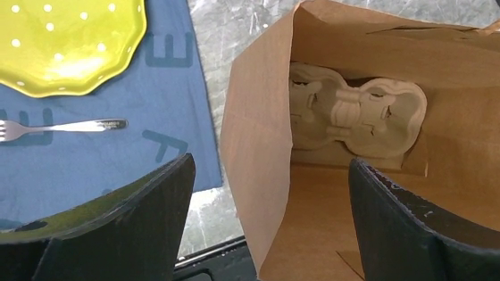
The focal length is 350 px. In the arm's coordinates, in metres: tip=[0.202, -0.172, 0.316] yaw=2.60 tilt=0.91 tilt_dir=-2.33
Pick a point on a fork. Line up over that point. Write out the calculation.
Fork: at (16, 132)
Spot straight below the gripper: (264, 159)
Offset right in the picture ≈ -0.223 m
Offset up in the picture ≈ 0.001 m
Picture right, in the arm's axes = (cos(yaw), sin(yaw)) = (cos(2.60), sin(2.60)) = (-0.857, 0.516)
Picture up, in the arm's axes = (-sin(yaw), cos(yaw)) = (-0.516, -0.857)
Move = offset right × picture right + offset up × picture up = -0.223 × (-0.857, 0.516) + 0.001 × (-0.516, -0.857) = (0.191, -0.116) m
Target = tip + move = (0.202, -0.172) + (0.191, -0.116) = (0.393, -0.288) m
Length of the move = √(0.191² + (-0.116)²) = 0.223 m
Lined up before the move (within 0.02 m)? 0.223 ≥ 0.02, so no
